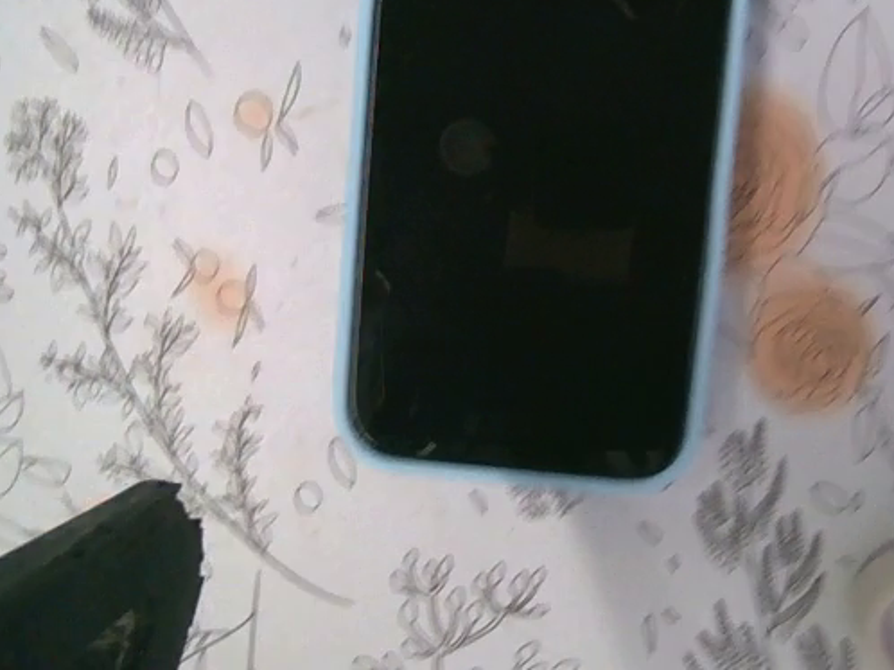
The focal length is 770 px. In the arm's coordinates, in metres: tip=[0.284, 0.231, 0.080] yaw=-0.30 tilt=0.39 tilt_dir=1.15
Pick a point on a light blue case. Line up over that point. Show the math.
Light blue case: pixel (474, 473)
Spot straight below the gripper: (554, 394)
Offset right in the image ≈ -0.016 m
Offset up in the image ≈ -0.016 m
Image right, in the arm's axes = (cos(yaw), sin(yaw)) = (cos(-0.30), sin(-0.30)) = (0.955, -0.296)
Image up, in the arm's axes = (-sin(yaw), cos(yaw)) = (0.296, 0.955)
Move = offset right × image right + offset up × image up = -0.016 × (0.955, -0.296) + (-0.016) × (0.296, 0.955) = (-0.020, -0.011) m
New position = tip + move = (0.284, 0.231) + (-0.020, -0.011) = (0.264, 0.220) m
Distance to move = √((-0.020)² + (-0.011)²) = 0.023 m
Already lined up (within 0.02 m)? 0.023 ≥ 0.02, so no
